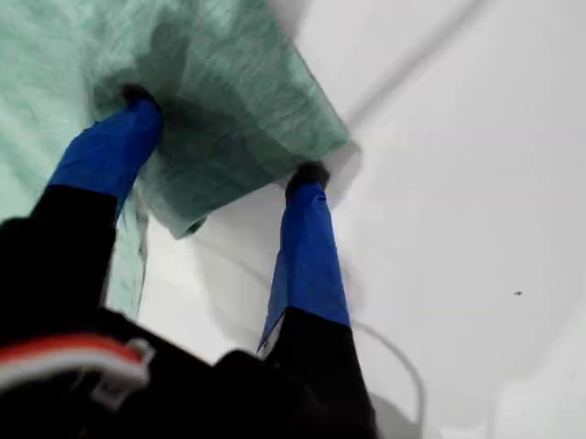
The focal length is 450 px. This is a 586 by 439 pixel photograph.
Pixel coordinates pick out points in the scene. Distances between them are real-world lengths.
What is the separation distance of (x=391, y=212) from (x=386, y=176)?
0.02 meters

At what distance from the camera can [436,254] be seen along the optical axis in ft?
0.69

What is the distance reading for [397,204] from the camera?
0.20 meters

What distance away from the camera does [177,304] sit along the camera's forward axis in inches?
11.21

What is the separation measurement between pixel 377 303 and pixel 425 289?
0.03 metres

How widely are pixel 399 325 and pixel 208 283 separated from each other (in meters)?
0.11

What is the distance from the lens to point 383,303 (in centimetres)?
23.6

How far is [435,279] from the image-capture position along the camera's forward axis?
0.22 meters

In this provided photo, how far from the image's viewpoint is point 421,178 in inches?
7.56

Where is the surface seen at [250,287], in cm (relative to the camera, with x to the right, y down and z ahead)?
(-2.3, 4.0, 26.1)

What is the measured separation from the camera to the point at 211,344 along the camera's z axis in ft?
0.98

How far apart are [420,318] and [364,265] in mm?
43

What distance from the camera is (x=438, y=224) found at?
0.20m

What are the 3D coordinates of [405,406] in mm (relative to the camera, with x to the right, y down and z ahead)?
(70, 114, 275)

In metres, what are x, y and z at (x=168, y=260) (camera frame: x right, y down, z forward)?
(-0.071, 0.024, 0.262)

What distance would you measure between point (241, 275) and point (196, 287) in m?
0.03

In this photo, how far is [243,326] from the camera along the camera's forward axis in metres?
0.28
